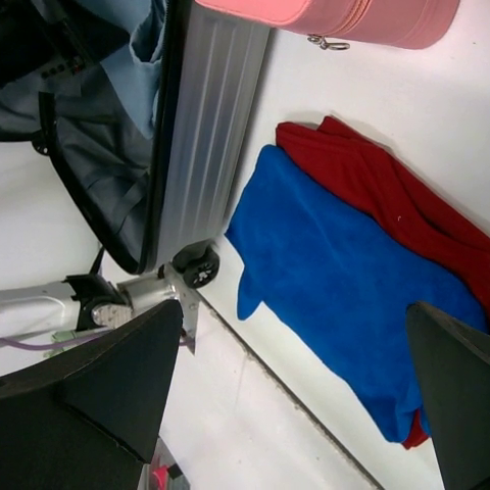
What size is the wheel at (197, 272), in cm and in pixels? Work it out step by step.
True span ~ 5.8 cm
Endpoints: (185, 281), (218, 258)
Span in the image = sqrt((218 - 185)**2 + (281 - 258)**2) = 40 px
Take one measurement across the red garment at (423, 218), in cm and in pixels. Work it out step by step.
True span ~ 4.5 cm
Endpoints: (403, 244), (440, 198)
Span in the image = sqrt((440 - 403)**2 + (244 - 198)**2) = 59 px
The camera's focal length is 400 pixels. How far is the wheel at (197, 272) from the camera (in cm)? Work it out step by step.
Depth = focal length * true span / span in the image = 400 * 5.8 / 40 = 58.0 cm
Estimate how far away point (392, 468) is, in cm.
42.4
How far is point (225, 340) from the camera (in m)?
0.61
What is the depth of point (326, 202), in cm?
35.3
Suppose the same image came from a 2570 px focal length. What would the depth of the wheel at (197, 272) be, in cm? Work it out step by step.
Depth = focal length * true span / span in the image = 2570 * 5.8 / 40 = 372.6 cm
